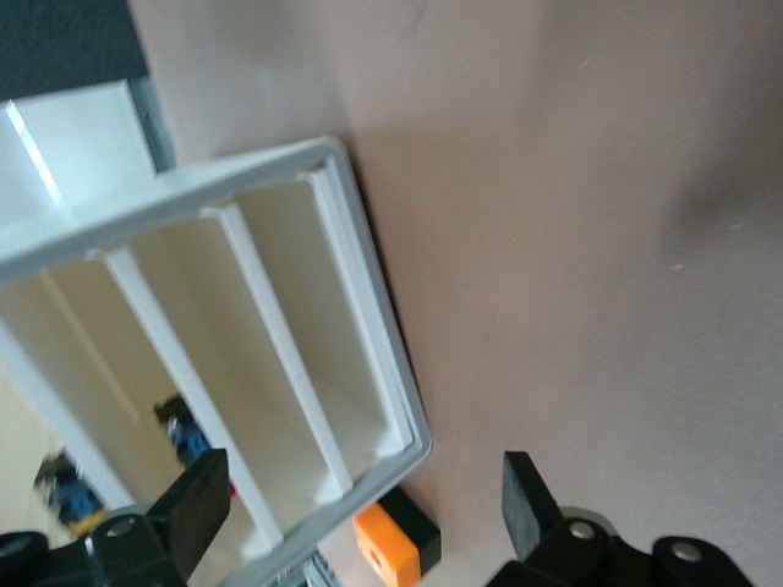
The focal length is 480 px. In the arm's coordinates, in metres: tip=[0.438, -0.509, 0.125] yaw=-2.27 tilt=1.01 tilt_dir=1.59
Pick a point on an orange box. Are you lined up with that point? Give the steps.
Orange box: at (390, 546)
Going straight down, the gripper lands at: (581, 312)
Offset right in the picture ≈ -0.099 m
Offset up in the picture ≈ -0.356 m
Picture right, in the arm's axes = (cos(yaw), sin(yaw)) = (cos(-2.27), sin(-2.27)) = (-0.644, -0.765)
Picture up, in the arm's axes = (-sin(yaw), cos(yaw)) = (0.765, -0.644)
Move = offset right * picture right + offset up * picture up = -0.099 * (-0.644, -0.765) + (-0.356) * (0.765, -0.644) = (-0.209, 0.305) m
New position = tip + move = (0.438, -0.509) + (-0.209, 0.305) = (0.229, -0.204) m
Distance to move = sqrt((-0.209)^2 + 0.305^2) = 0.370 m
Lined up (within 0.02 m)? 0.370 >= 0.02, so no
